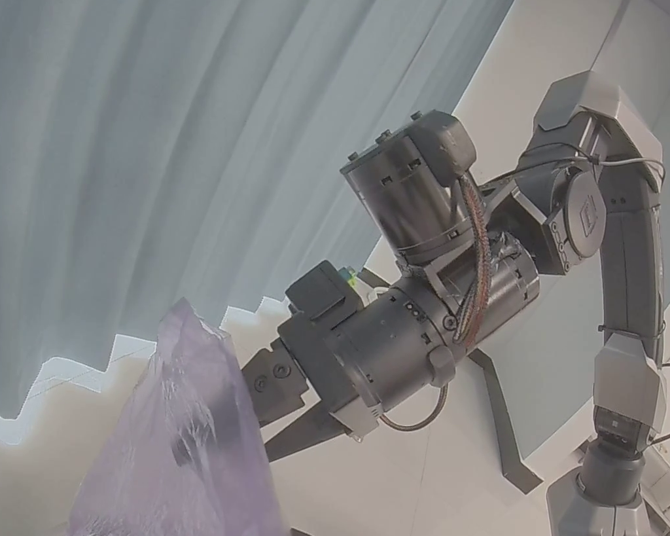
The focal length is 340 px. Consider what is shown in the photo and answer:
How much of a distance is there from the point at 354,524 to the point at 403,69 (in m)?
1.339

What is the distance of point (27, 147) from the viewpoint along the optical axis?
275mm

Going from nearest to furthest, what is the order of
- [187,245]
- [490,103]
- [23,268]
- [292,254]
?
[23,268], [187,245], [292,254], [490,103]

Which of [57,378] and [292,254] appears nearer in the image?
[57,378]

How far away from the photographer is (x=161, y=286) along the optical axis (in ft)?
2.306

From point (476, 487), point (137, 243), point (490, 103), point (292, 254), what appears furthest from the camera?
point (490, 103)

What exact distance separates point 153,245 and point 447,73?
1523 millimetres

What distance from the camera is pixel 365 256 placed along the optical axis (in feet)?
7.400

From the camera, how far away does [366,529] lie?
0.589 meters

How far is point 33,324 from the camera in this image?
434mm

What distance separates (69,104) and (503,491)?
4.978ft

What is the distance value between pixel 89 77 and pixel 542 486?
181.2 centimetres

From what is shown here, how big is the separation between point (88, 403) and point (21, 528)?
0.299 meters

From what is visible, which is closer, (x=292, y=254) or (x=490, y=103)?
(x=292, y=254)

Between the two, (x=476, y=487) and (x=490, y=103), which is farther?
(x=490, y=103)

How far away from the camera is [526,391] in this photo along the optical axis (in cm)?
141.2

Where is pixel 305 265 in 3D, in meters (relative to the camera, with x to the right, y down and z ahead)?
(-0.120, -0.013, 1.436)

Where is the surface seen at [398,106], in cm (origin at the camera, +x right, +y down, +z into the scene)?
(24.7, -61.1, 128.1)

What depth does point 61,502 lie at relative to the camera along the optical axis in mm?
337

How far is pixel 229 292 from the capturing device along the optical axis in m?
0.943

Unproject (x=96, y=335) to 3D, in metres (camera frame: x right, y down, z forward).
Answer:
(-0.471, 0.112, 0.561)

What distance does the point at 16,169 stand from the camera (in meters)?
0.276

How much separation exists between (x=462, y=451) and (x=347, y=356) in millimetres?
1173
